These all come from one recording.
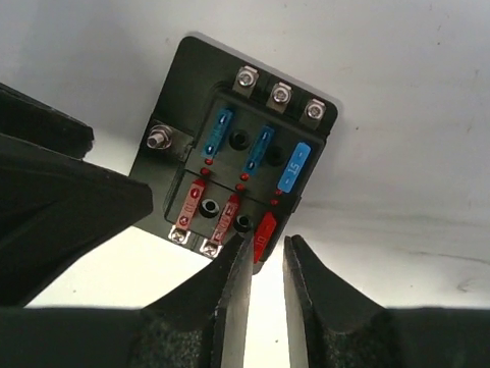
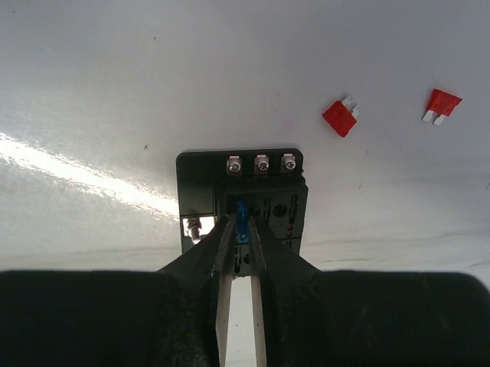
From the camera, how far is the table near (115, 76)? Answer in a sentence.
From the viewpoint of this photo, the table near (115, 76) is 138 millimeters away.

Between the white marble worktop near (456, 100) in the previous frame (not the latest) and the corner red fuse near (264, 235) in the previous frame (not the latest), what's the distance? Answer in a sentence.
The direct distance between the white marble worktop near (456, 100) in the previous frame (not the latest) and the corner red fuse near (264, 235) in the previous frame (not the latest) works out to 100 millimeters.

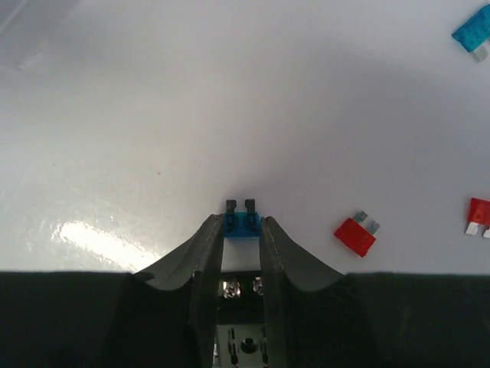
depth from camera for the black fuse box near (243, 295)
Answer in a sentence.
Seen from the camera, the black fuse box near (243, 295) lies at a depth of 152 millimeters.

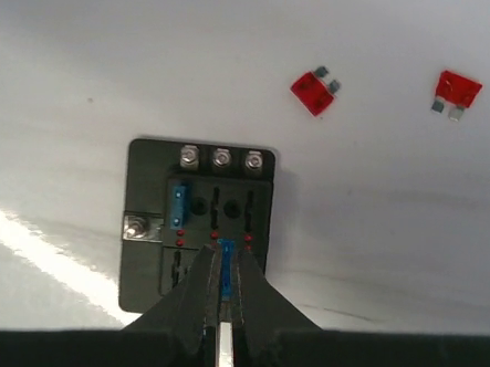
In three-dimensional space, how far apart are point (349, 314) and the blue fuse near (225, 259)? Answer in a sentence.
Measured in 3D, the distance from point (349, 314) to the blue fuse near (225, 259) is 112 millimeters.

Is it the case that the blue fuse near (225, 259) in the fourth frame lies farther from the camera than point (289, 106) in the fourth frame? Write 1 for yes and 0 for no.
0

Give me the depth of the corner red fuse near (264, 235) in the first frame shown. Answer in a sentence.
From the lens, the corner red fuse near (264, 235) in the first frame shown is about 172 millimeters away.

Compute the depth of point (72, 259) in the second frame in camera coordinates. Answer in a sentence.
The photo places point (72, 259) in the second frame at a depth of 173 millimeters.

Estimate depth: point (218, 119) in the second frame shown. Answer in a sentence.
The distance between the lens and point (218, 119) in the second frame shown is 157 millimeters.

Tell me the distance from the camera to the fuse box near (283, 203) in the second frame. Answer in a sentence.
Along the camera's viewing axis, the fuse box near (283, 203) in the second frame is 163 millimeters out.

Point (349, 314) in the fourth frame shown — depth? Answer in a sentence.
The photo places point (349, 314) in the fourth frame shown at a depth of 214 millimeters.

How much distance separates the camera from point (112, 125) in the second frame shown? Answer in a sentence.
The distance between the lens and point (112, 125) in the second frame shown is 147 millimeters.

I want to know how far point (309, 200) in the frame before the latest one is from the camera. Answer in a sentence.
Seen from the camera, point (309, 200) in the frame before the latest one lies at a depth of 152 millimeters.

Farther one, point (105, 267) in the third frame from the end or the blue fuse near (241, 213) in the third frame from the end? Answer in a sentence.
Depth comparison of point (105, 267) in the third frame from the end and the blue fuse near (241, 213) in the third frame from the end: the farther is point (105, 267) in the third frame from the end.

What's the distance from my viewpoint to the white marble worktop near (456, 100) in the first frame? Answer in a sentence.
Along the camera's viewing axis, the white marble worktop near (456, 100) in the first frame is 164 millimeters out.

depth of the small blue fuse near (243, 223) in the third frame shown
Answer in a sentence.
Looking through the camera, the small blue fuse near (243, 223) in the third frame shown is about 151 millimeters away.

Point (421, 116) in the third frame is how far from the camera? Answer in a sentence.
From the lens, point (421, 116) in the third frame is about 145 millimeters away.

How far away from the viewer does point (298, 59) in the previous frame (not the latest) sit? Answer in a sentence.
From the lens, point (298, 59) in the previous frame (not the latest) is about 143 millimeters away.

